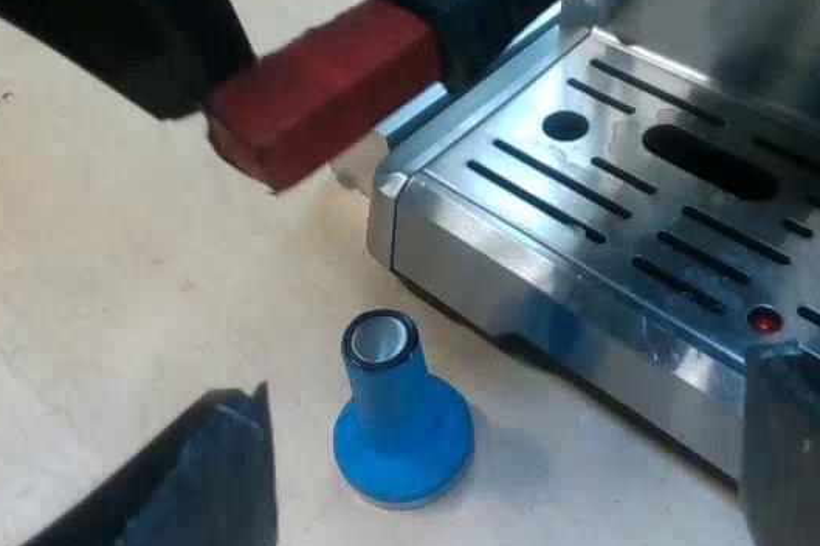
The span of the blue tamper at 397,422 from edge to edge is 45 mm.
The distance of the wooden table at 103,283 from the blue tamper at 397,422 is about 176 mm.
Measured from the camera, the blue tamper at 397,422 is 316 mm away.
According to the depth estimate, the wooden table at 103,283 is 418 mm from the camera.
